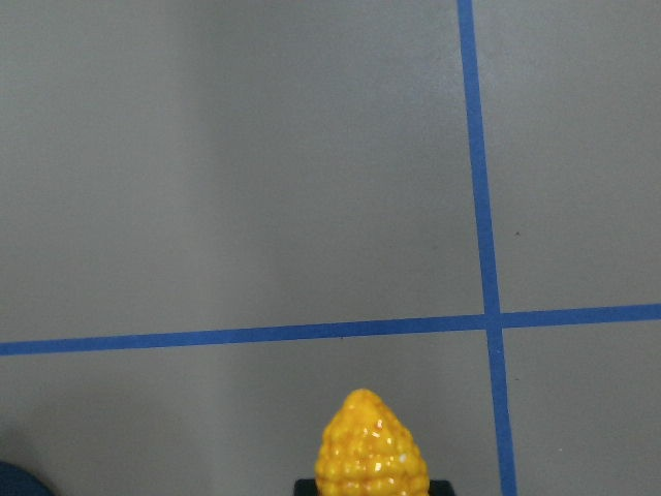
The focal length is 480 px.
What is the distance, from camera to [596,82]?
317 mm

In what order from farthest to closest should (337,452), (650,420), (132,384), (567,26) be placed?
(132,384), (567,26), (650,420), (337,452)

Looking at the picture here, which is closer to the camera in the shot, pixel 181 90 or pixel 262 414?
pixel 262 414

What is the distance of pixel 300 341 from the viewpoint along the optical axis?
0.337m

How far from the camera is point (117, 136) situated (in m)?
0.366

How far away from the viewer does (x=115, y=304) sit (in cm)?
35.9

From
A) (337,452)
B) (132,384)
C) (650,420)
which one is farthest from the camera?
(132,384)

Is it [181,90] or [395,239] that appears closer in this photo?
[395,239]

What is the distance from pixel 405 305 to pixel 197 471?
19.1cm

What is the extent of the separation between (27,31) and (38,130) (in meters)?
0.083

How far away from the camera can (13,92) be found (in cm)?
38.1

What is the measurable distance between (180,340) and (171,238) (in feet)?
0.249

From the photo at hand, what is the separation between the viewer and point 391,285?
330 mm

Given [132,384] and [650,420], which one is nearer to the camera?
[650,420]

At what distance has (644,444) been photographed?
0.985 ft

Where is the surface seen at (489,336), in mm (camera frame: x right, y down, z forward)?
(106, 60, 318)

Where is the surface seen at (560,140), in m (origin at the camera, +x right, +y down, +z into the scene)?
(0.153, -0.071, 0.318)

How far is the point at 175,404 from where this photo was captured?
348mm

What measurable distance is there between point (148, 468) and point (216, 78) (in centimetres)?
29.3

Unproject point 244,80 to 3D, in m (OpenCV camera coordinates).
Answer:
(-0.064, -0.123, 0.353)

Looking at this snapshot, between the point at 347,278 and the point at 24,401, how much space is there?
268 millimetres

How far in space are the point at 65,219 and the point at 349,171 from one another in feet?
0.733

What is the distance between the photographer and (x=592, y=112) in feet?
1.037
